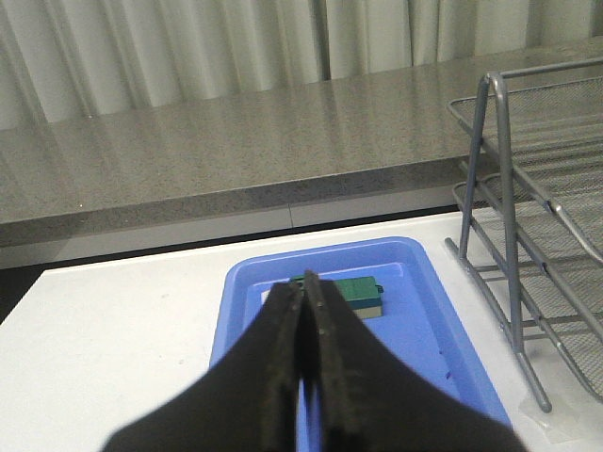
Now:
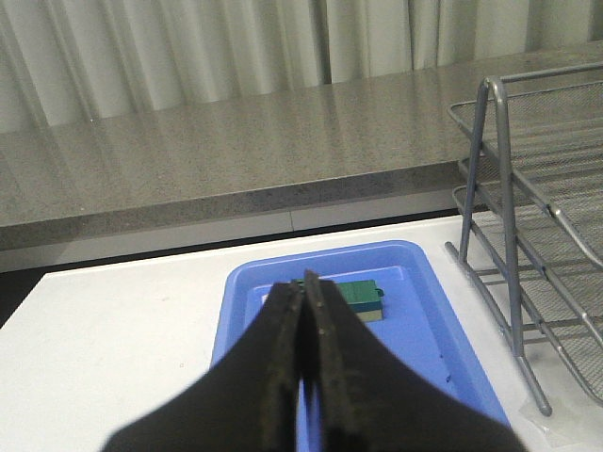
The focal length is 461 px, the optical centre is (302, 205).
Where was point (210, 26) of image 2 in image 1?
[209, 22]
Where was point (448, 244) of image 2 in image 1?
[447, 240]
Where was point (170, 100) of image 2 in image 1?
[169, 96]
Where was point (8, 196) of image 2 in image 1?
[7, 193]
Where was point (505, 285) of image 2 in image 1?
[505, 282]
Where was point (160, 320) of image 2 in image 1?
[160, 317]
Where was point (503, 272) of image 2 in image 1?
[503, 268]
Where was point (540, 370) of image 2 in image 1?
[540, 367]
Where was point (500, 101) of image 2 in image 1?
[501, 96]
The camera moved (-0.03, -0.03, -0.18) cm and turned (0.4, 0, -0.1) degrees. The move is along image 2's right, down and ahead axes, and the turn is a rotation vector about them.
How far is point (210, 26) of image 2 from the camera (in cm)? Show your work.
Match in image 1: (209, 22)
Lens distortion: small
With the camera's turn undone = (209, 22) rotated by (-0.4, 0, 0.1) degrees = (210, 26)
Shift in x = 210 - 210 = 0 px, too small to triangulate
Estimated depth ≈ 119.7 cm
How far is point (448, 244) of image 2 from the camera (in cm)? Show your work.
Match in image 1: (447, 240)
Lens distortion: small
With the camera's turn undone = (447, 240) rotated by (-0.4, 0, 0.1) degrees = (447, 243)
Shift in x = 447 - 448 = -1 px, too small to triangulate
Estimated depth ≈ 65.0 cm
